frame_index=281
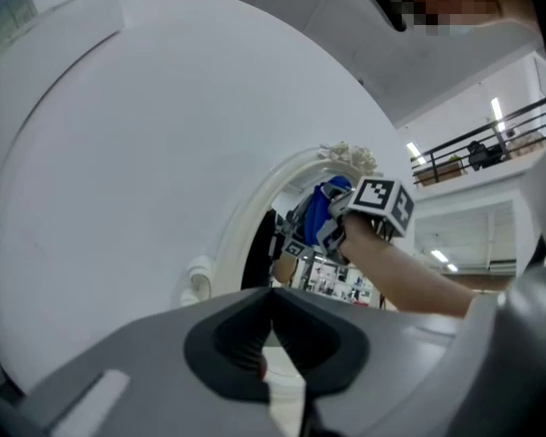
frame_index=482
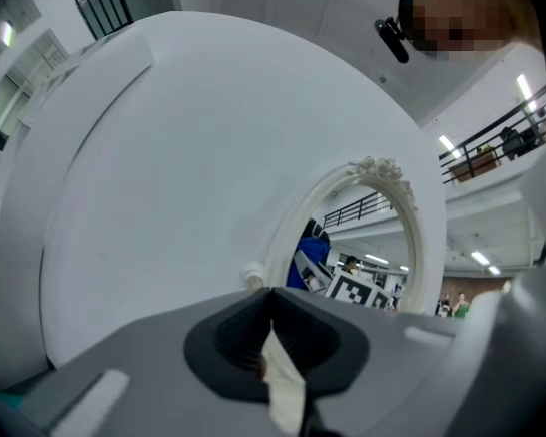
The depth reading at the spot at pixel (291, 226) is 34.3 cm.
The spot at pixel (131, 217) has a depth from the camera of 32.2 cm.
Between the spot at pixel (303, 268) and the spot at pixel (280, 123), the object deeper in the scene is the spot at pixel (280, 123).
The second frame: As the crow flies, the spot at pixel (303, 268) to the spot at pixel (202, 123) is 49.5 cm.
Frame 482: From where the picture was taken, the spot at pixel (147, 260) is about 30.4 cm away.
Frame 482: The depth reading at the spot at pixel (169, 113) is 39.0 cm.
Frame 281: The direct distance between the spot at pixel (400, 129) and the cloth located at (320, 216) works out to 474.8 cm.
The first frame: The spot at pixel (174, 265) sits 23.8 cm from the camera.
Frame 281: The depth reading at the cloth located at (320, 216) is 33.4 cm.
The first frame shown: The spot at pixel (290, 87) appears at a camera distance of 40.1 cm.
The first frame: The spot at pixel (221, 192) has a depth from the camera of 28.4 cm.
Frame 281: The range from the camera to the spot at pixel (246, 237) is 26.9 cm.
